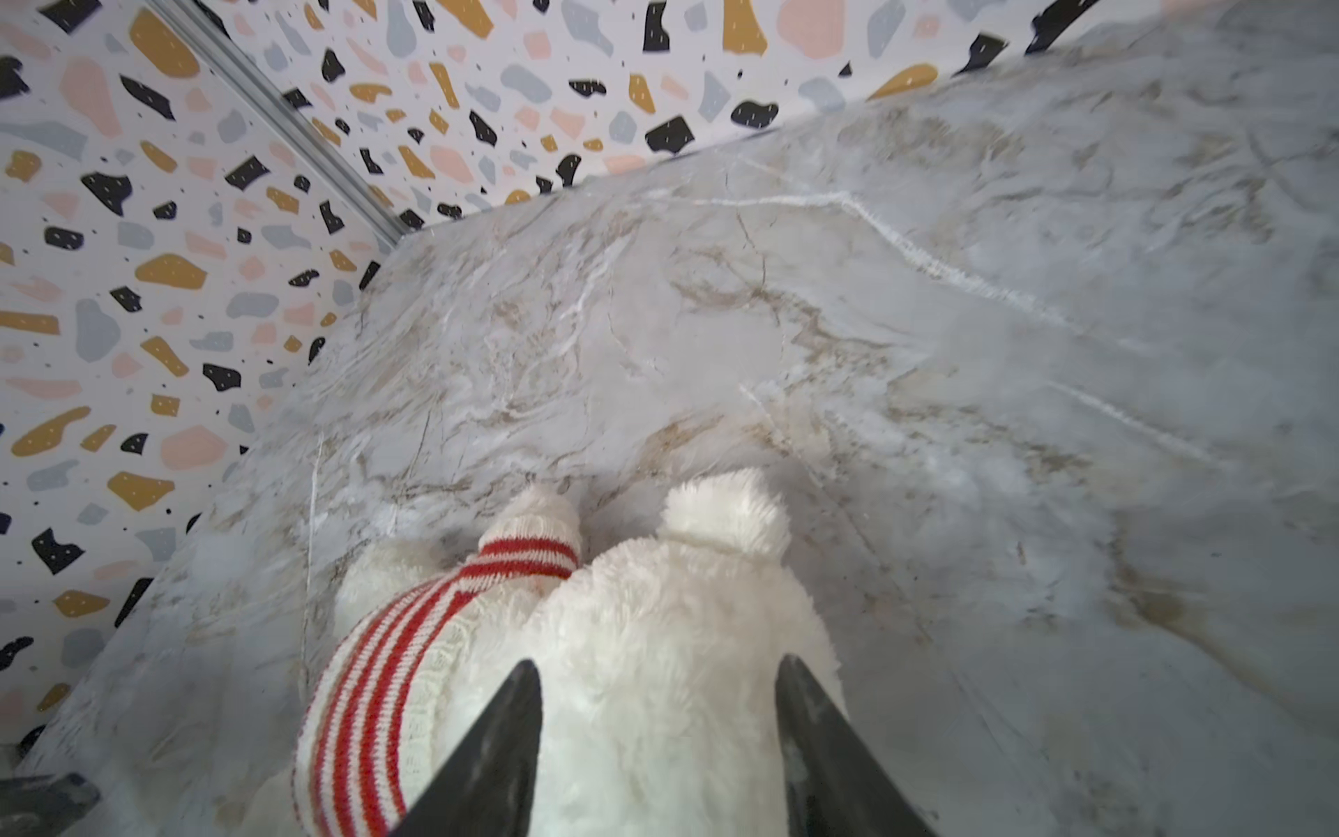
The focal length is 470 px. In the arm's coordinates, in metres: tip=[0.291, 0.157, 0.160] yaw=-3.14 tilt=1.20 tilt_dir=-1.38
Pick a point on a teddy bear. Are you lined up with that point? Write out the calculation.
Teddy bear: at (657, 632)
Spot straight below the gripper: (733, 720)
Error right in the image ≈ -0.019 m
Error up in the image ≈ 0.023 m
Image right, in the arm's axes = (cos(yaw), sin(yaw)) = (cos(-3.14), sin(-3.14)) = (-1.000, -0.002)
Image up, in the arm's axes = (-sin(yaw), cos(yaw)) = (0.002, -1.000)
Move = error right × image right + error up × image up = -0.019 × (-1.000, -0.002) + 0.023 × (0.002, -1.000) = (0.019, -0.023) m
New position = tip + move = (0.291, 0.157) + (0.019, -0.023) = (0.310, 0.134) m
Length of the move = √(0.019² + (-0.023)²) = 0.030 m
Lined up (within 0.02 m)? 0.030 ≥ 0.02, so no
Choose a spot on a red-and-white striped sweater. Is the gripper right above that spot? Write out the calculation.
Red-and-white striped sweater: at (379, 690)
Spot straight below the gripper: (733, 720)
Error right in the image ≈ -0.148 m
Error up in the image ≈ 0.020 m
Image right, in the arm's axes = (cos(yaw), sin(yaw)) = (cos(-3.14), sin(-3.14)) = (-1.000, -0.002)
Image up, in the arm's axes = (-sin(yaw), cos(yaw)) = (0.002, -1.000)
Move = error right × image right + error up × image up = -0.148 × (-1.000, -0.002) + 0.020 × (0.002, -1.000) = (0.148, -0.020) m
New position = tip + move = (0.291, 0.157) + (0.148, -0.020) = (0.439, 0.137) m
Length of the move = √(0.148² + (-0.020)²) = 0.149 m
Lined up (within 0.02 m)? 0.149 ≥ 0.02, so no
